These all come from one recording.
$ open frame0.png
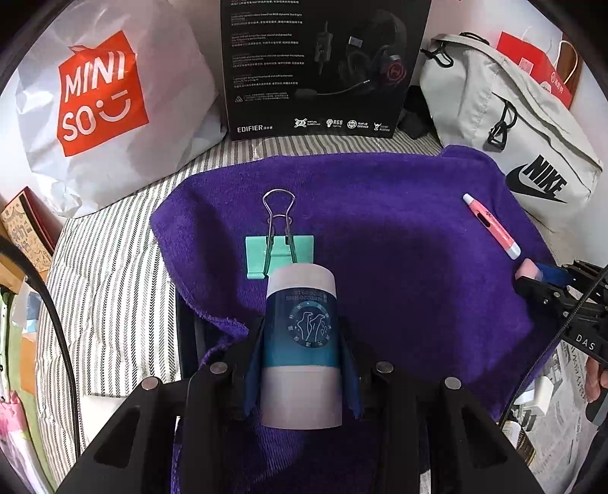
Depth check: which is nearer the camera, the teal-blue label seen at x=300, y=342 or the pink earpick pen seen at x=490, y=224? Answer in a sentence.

It looks like the teal-blue label is nearer.

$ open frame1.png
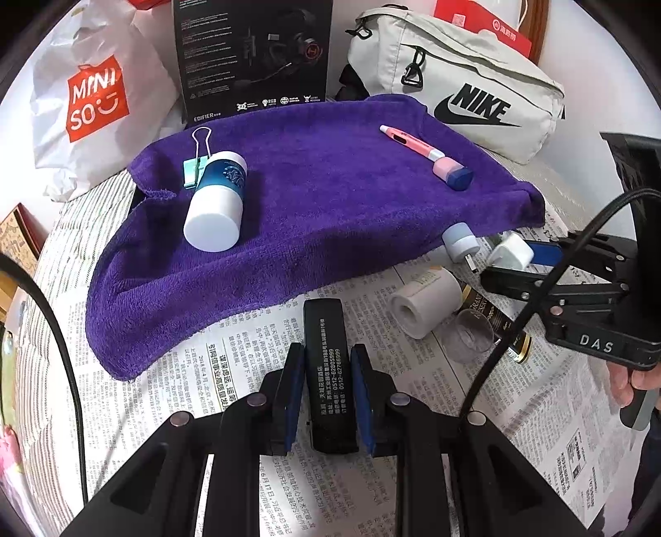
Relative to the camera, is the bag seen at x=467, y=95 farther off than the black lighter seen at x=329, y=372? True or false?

true

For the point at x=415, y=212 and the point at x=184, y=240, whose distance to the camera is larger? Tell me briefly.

The point at x=184, y=240, I'd say.

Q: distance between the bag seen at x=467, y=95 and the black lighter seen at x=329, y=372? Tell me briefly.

Just about 38.2 cm.

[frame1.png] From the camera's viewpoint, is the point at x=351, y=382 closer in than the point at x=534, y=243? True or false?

true

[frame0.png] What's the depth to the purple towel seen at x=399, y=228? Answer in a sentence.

That's 17.4 cm.

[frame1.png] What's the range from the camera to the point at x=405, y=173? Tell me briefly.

Roughly 21.5 cm from the viewpoint.

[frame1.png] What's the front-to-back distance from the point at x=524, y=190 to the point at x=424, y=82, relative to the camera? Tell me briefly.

By about 7.0 cm.

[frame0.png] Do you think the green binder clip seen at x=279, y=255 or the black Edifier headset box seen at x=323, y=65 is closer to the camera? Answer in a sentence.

It looks like the green binder clip is nearer.

